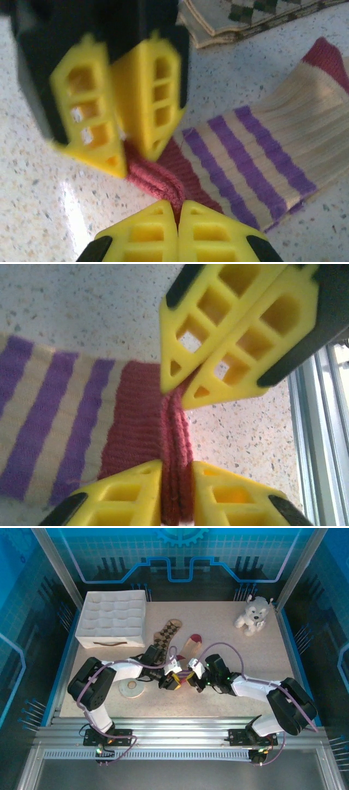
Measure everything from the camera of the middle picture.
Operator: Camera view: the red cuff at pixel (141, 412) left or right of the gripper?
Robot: Left
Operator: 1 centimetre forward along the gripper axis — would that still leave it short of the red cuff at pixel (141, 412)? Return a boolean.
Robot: True
